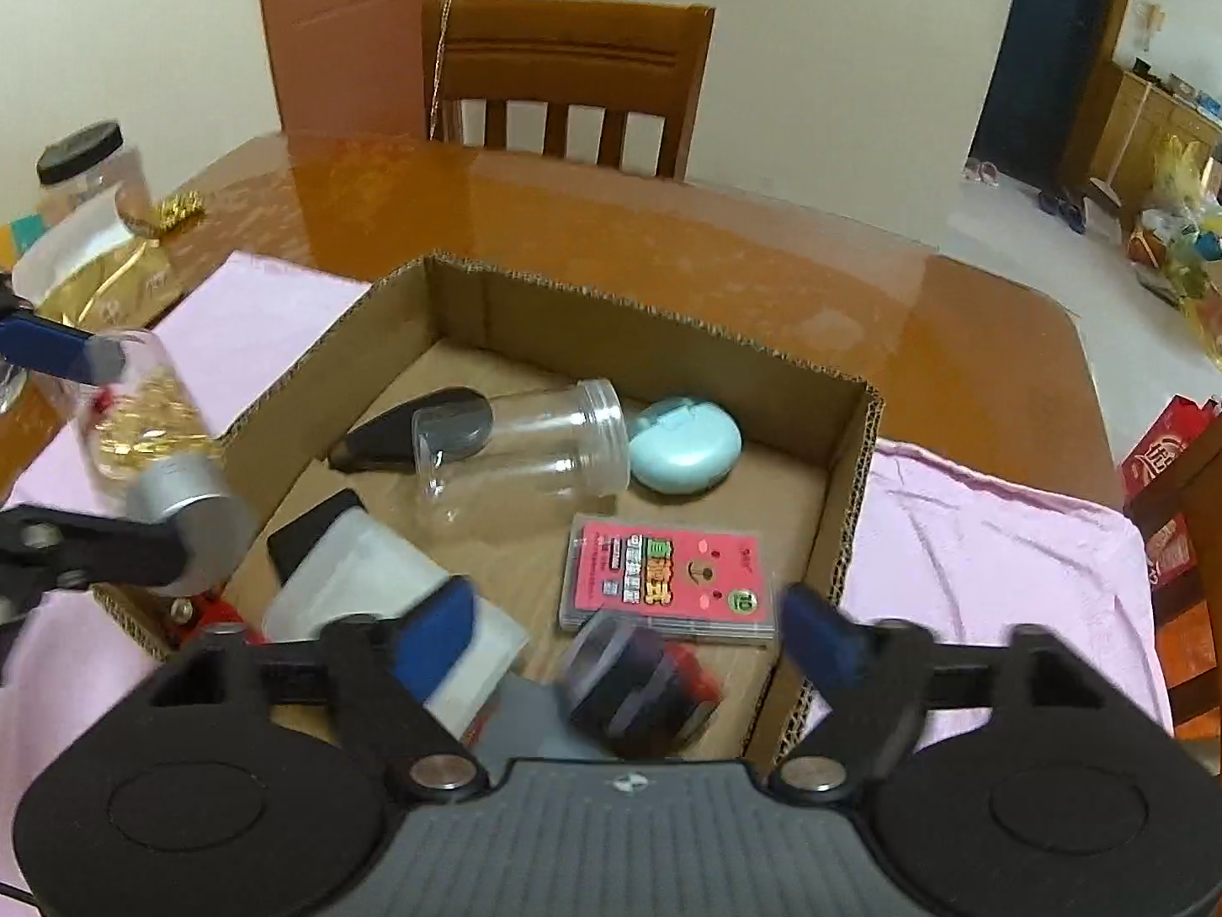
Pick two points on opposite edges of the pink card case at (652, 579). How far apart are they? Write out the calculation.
Physical size ≈ 8.4 cm
Edge pixels: (563, 572), (768, 589)
Apparent size = √((768 - 563)² + (589 - 572)²) = 206 px
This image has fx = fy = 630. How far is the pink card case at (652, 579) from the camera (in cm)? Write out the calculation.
Depth = focal length × physical size / apparent size = 630 × 8.4 / 206 = 25.7 cm
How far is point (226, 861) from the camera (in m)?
0.04
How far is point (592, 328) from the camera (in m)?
0.32
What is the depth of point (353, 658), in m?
0.08
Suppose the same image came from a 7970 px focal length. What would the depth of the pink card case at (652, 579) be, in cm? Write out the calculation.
Depth = focal length × physical size / apparent size = 7970 × 8.4 / 206 = 325.0 cm
